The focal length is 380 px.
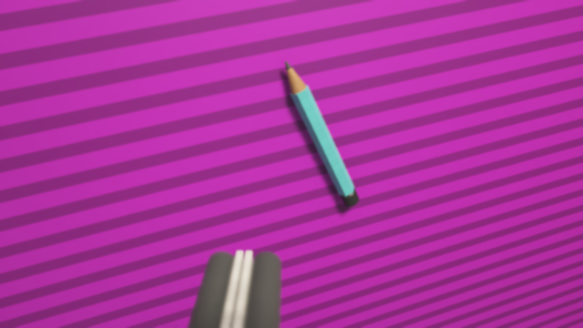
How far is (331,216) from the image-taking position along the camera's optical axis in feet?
0.72

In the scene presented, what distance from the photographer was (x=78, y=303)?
20.2cm

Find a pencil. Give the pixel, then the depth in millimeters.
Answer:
(322, 138), 190 millimeters

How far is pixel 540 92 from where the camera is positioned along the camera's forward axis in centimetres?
22.4

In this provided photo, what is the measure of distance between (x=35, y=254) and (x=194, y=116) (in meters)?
0.10

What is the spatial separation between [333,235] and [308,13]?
124 millimetres

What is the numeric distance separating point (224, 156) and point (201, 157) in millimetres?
11

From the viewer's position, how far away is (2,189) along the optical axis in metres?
0.17

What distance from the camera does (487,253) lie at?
26.7 centimetres

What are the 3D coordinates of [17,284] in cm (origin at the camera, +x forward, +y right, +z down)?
(18.9, -13.5, 6.0)

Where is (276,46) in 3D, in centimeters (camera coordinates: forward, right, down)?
(17.5, -0.7, -5.4)

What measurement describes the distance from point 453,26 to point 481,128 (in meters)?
0.06

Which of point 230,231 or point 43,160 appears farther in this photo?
point 230,231

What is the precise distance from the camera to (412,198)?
9.08 inches

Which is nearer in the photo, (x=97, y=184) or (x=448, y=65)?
(x=97, y=184)

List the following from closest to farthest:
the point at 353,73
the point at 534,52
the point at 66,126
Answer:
the point at 66,126
the point at 353,73
the point at 534,52

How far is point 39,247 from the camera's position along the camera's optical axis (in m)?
0.18

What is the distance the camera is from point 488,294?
0.28 m
